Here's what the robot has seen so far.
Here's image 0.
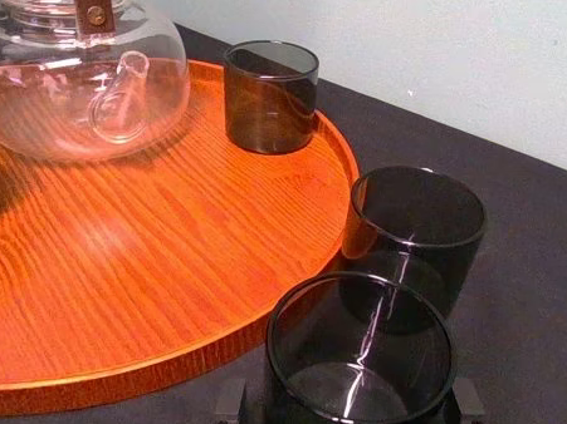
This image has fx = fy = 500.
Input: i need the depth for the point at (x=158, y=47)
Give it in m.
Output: Estimated at 0.33 m.
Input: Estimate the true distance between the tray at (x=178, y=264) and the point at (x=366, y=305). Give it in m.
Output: Just about 0.11 m.
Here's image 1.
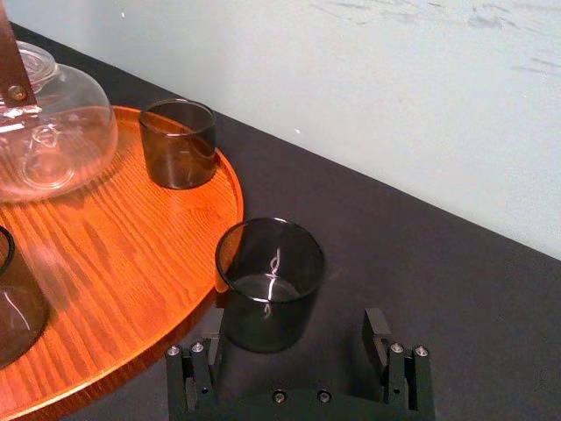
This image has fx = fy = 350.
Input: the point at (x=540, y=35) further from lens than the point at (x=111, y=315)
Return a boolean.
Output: true
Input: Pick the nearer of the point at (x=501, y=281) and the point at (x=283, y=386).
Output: Going with the point at (x=283, y=386).
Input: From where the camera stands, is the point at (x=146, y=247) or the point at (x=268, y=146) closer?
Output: The point at (x=146, y=247) is nearer.
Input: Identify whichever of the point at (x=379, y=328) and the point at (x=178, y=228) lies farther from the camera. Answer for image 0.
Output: Farther: the point at (x=178, y=228)
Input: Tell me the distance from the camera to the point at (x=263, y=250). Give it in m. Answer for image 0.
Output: Close to 0.28 m.
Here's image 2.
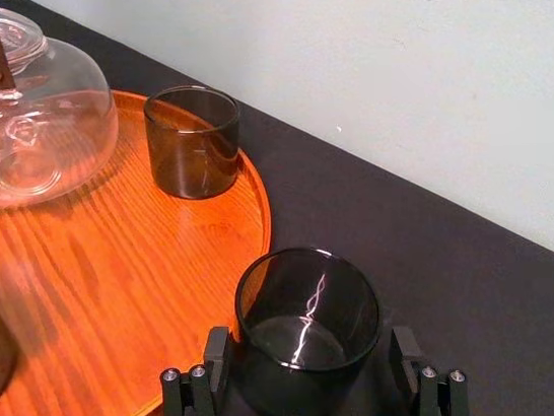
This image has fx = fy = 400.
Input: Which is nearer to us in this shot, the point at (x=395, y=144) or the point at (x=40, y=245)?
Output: I'd say the point at (x=40, y=245).
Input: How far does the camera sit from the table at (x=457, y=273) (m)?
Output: I'd say 0.27 m.
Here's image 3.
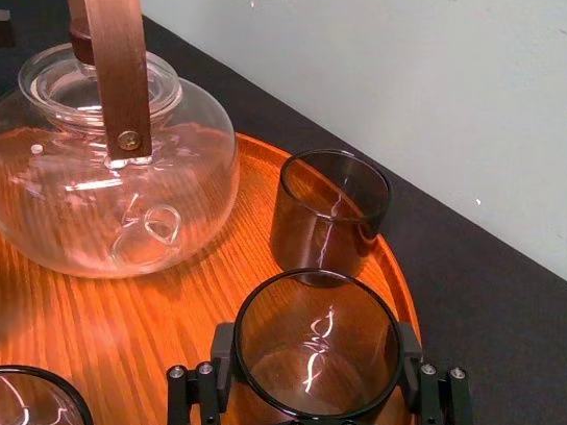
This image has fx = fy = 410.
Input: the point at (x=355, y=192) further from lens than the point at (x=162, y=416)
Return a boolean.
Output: true
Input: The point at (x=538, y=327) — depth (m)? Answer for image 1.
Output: Estimated at 0.25 m.
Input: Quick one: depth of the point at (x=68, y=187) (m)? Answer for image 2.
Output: Somewhere near 0.27 m.
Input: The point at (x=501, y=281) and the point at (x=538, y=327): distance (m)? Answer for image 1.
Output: approx 0.04 m
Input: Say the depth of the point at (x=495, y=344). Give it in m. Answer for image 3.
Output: Around 0.24 m.
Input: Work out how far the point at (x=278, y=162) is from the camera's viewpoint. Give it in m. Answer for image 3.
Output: The point at (x=278, y=162) sits about 0.33 m away.
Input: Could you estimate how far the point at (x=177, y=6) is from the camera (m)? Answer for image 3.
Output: Roughly 0.52 m from the viewpoint.
